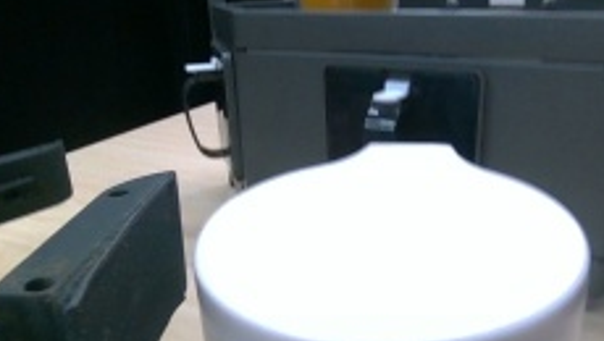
> Check if the spot at [11, 237] is closer to camera than the spot at [169, 48]. Answer yes or no.
yes
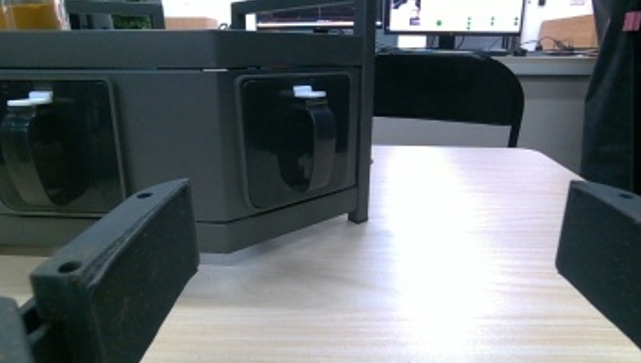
> Check if the spot at [212, 41] is closer to camera than the spot at [630, 97]. Answer yes or no.
yes
